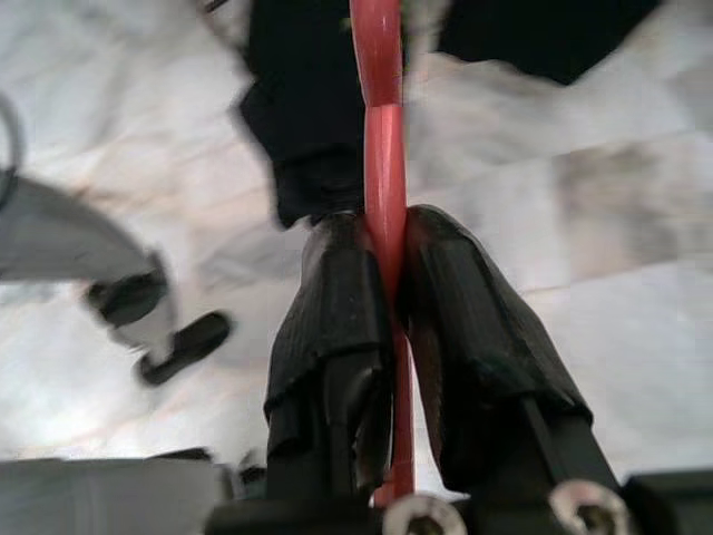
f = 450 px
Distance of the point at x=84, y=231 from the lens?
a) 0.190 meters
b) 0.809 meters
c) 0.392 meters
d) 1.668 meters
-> c) 0.392 meters
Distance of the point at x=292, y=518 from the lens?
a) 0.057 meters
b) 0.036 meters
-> a) 0.057 meters
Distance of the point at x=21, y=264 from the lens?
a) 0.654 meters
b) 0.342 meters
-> b) 0.342 meters
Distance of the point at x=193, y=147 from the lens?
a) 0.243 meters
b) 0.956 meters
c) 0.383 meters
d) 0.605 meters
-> b) 0.956 meters
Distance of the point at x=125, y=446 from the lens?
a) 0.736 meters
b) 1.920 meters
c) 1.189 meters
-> a) 0.736 meters
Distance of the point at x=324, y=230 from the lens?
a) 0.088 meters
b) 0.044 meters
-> a) 0.088 meters
